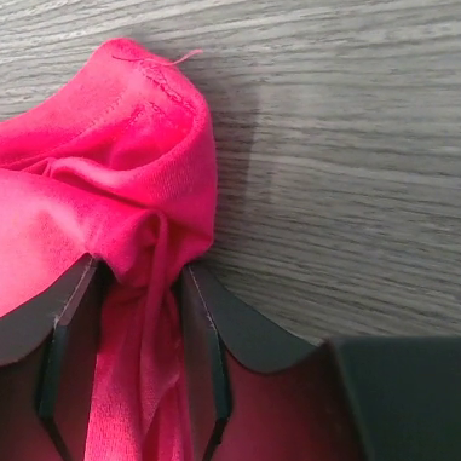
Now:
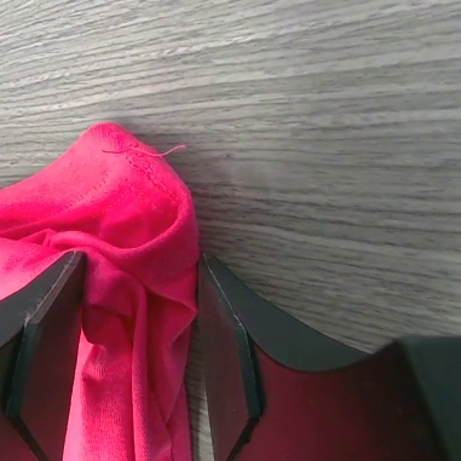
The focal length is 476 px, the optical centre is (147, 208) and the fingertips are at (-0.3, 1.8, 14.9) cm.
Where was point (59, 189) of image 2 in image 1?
[70, 116]
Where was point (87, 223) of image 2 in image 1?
[98, 151]
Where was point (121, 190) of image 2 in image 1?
[135, 112]
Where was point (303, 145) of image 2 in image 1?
[349, 65]
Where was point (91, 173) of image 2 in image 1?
[103, 96]
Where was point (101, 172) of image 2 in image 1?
[113, 93]
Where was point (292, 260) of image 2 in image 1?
[328, 195]
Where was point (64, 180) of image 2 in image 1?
[75, 106]
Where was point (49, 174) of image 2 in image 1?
[59, 100]
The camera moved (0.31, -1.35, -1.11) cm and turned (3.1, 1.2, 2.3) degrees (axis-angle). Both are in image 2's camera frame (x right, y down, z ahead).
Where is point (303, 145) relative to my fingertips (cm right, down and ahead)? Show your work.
Match in image 1: (349, 65)
Lens distortion: small
Without the rotation = (349, 65) rotated by (-3.1, -1.2, -2.3) degrees = (329, 86)
Disparity in y = 86 − 145 = -59 px
Pixels from centre = 86 − 208 = -122 px
Depth = (focal length × move down − pixels from centre × move ahead) / disparity = (476 × (-1.35) − (-122) × (-1.11)) / (-59) = (-642.6 − 135.42) / (-59) = -778.02 / (-59) = 13.2 cm
Right of the camera = (x − centre x) × depth / focal length = (303 − 147) × 13.2 / 476 = 4.3 cm
Down from the camera = (y − centre y) × depth / focal length = (145 − 208) × 13.2 / 476 = -1.7 cm
From the fingertips = (right, down, depth) − fingertips = (4.3, -1.7, 13.2) − (-0.3, 1.8, 14.9) = (4.6, -3.5, -1.7) cm
Would the fingertips close on that exact spot? no
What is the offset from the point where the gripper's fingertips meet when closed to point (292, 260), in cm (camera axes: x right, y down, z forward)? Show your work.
Match in image 1: (328, 195)
Lens distortion: small
Without the rotation = (328, 195) rotated by (-3.1, -1.2, -2.3) degrees = (316, 214)
Disparity in y = 214 − 260 = -46 px
Pixels from centre = 214 − 208 = 6 px
Depth = (focal length × move down − pixels from centre × move ahead) / disparity = (476 × (-1.35) − 6 × (-1.11)) / (-46) = (-642.6 − (-6.66)) / (-46) = -635.94 / (-46) = 13.8 cm
Right of the camera = (x − centre x) × depth / focal length = (292 − 147) × 13.8 / 476 = 4.2 cm
Down from the camera = (y − centre y) × depth / focal length = (260 − 208) × 13.8 / 476 = 1.5 cm
From the fingertips = (right, down, depth) − fingertips = (4.2, 1.5, 13.8) − (-0.3, 1.8, 14.9) = (4.5, -0.3, -1.1) cm
Would the fingertips close on that exact spot? maybe
